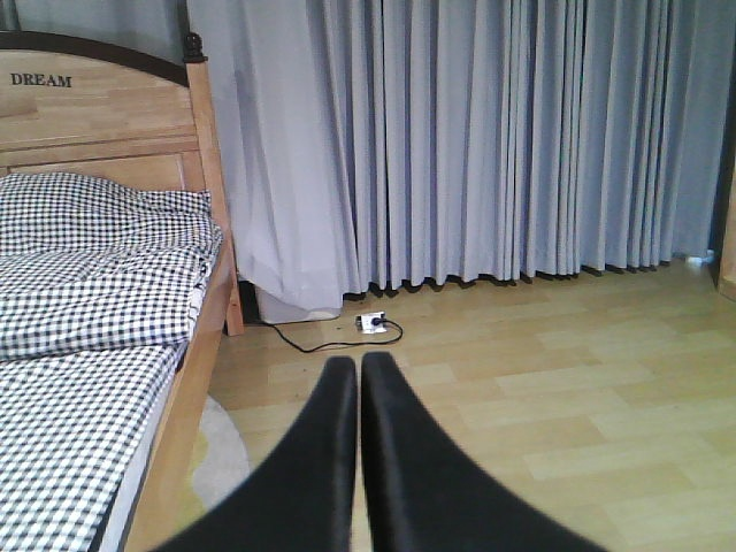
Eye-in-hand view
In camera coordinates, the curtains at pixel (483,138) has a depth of 2343 millimeters.
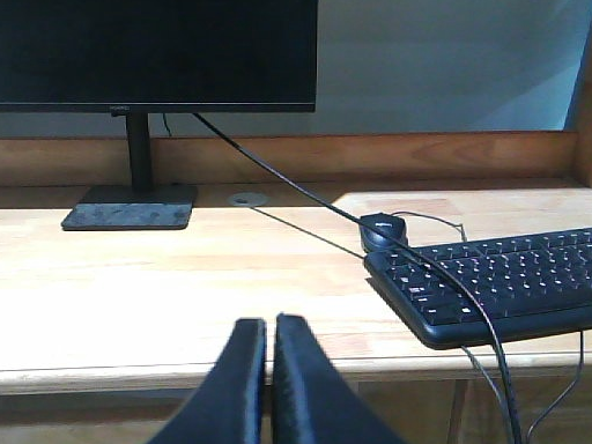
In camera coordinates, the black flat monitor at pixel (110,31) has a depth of 741 millimeters.
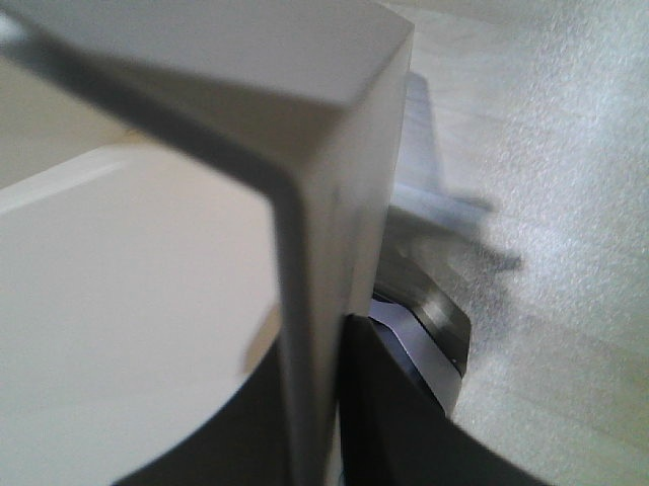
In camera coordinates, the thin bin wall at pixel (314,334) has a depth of 106 millimeters.
